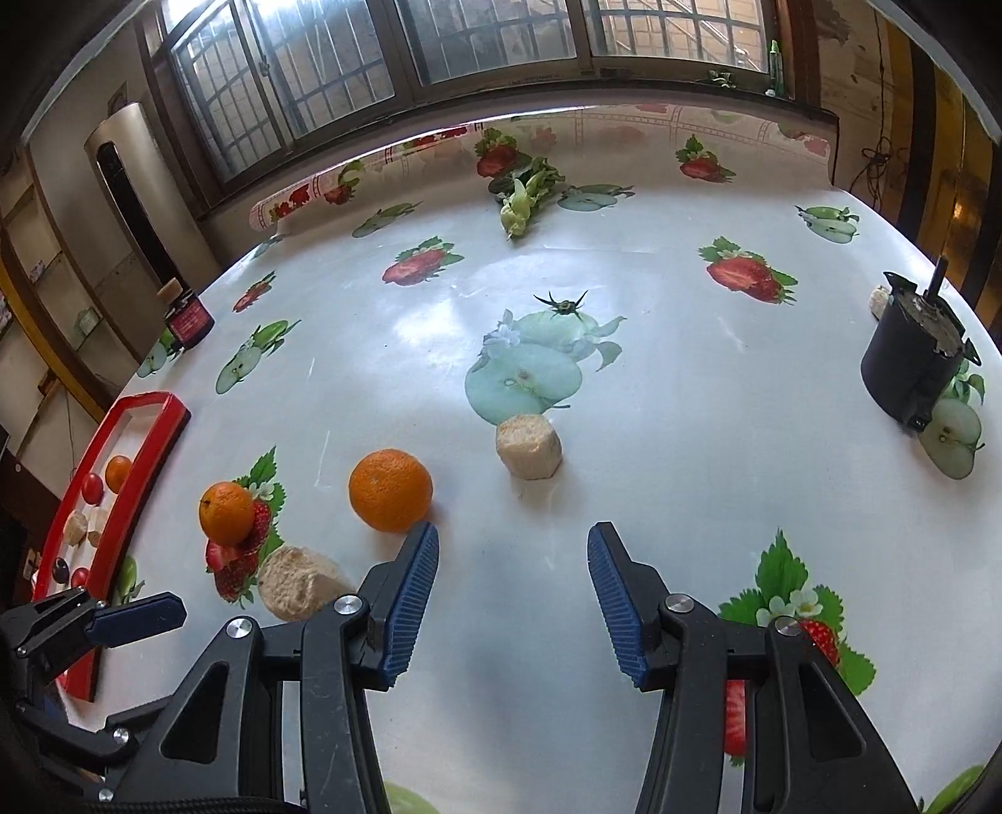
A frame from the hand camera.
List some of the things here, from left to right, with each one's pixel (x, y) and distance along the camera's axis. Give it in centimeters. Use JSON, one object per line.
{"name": "orange fruit", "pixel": [227, 512], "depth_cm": 15.6}
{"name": "beige foam chunk", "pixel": [294, 583], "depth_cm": 12.2}
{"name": "orange fruit", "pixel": [389, 489], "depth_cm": 14.2}
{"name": "beige foam chunk", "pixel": [528, 446], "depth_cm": 15.2}

